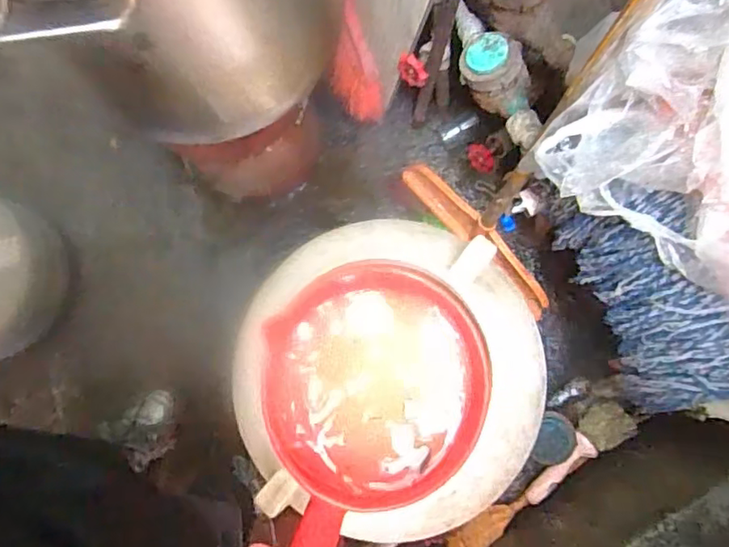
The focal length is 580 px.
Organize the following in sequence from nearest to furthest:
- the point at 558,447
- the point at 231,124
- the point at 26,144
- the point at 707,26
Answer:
the point at 707,26 → the point at 231,124 → the point at 558,447 → the point at 26,144

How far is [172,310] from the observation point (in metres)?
1.140

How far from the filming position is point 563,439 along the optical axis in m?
0.863

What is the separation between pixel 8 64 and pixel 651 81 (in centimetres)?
118.7

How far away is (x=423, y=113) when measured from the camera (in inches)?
41.44

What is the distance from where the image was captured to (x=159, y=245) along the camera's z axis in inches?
44.95

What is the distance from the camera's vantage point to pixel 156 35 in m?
0.512

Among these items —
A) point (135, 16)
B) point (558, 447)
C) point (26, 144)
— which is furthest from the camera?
point (26, 144)

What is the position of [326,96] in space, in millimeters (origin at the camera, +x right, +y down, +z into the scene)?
(-71, -339, 1098)

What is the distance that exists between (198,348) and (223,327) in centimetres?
6.5

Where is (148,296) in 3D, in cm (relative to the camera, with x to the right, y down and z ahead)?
(-41.0, 4.1, 113.6)

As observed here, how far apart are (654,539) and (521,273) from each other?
0.386 meters

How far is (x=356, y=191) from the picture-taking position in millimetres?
1094

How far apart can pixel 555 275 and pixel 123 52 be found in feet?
2.457

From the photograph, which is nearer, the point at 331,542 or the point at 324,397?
the point at 331,542

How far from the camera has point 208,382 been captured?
1.116m

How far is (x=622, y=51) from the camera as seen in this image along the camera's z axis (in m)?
0.483

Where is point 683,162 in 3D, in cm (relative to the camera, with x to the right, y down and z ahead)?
(28.4, -9.9, 50.2)

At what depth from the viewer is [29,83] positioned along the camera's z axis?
115.5 cm

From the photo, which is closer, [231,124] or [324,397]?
[324,397]

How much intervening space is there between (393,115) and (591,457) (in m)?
0.673

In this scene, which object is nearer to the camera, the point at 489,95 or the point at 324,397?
the point at 324,397

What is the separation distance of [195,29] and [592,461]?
792 millimetres
